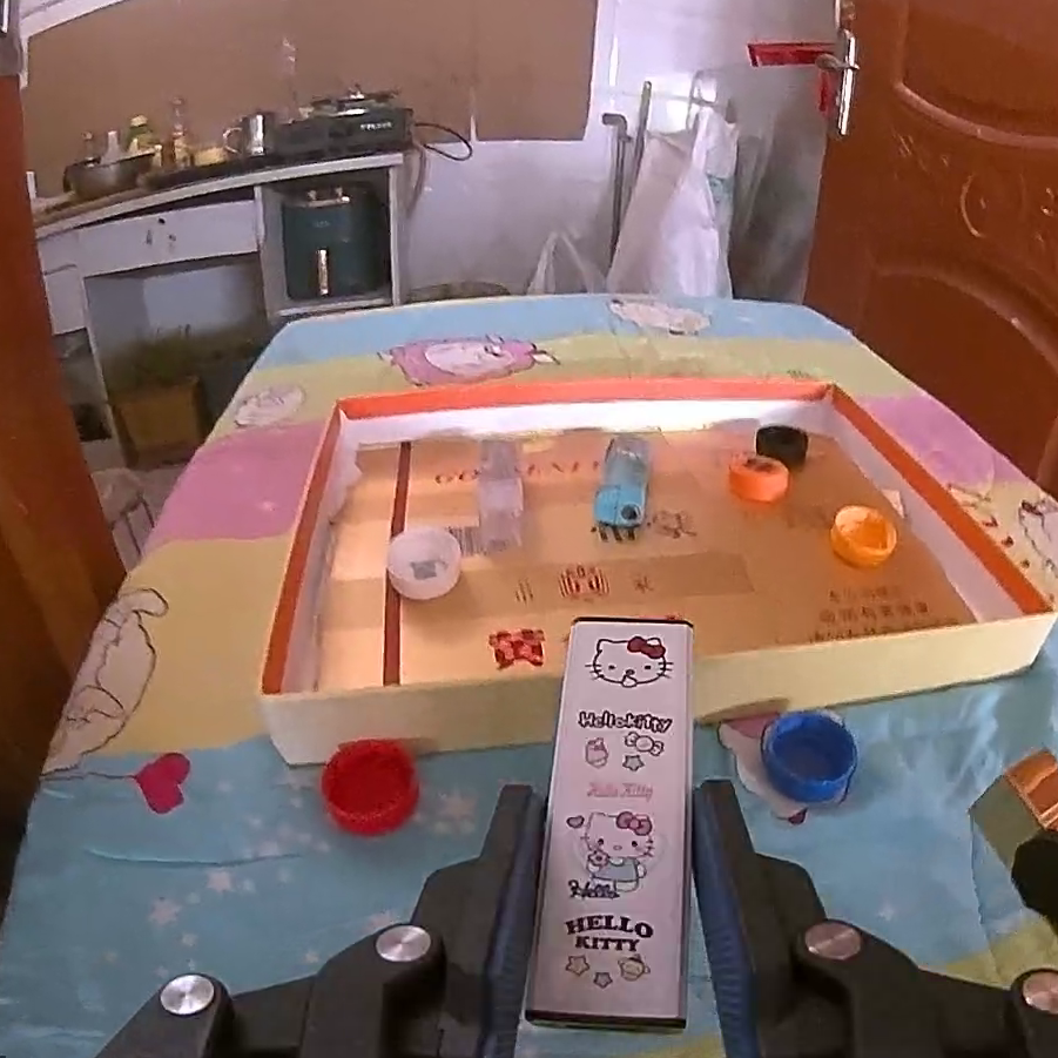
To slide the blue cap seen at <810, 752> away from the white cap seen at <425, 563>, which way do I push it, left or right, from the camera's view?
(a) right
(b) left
a
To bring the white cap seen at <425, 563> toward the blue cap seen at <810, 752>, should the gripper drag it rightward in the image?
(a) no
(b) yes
b
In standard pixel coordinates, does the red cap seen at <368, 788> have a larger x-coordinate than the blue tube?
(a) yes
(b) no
b
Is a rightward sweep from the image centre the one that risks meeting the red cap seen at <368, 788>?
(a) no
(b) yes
a
